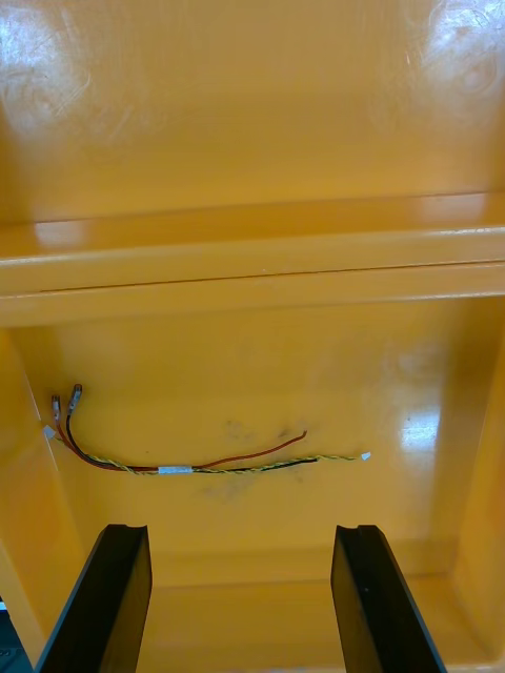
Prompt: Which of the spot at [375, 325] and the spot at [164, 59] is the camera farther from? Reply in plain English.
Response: The spot at [375, 325] lies farther out.

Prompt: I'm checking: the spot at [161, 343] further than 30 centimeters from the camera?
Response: No.

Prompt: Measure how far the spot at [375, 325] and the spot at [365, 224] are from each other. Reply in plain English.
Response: I'd say 8.8 centimeters.

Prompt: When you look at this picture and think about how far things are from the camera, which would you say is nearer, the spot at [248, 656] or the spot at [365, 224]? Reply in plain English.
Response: Going with the spot at [365, 224].

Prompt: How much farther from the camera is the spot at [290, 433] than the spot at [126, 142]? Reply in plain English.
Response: The gap is 7.7 centimeters.

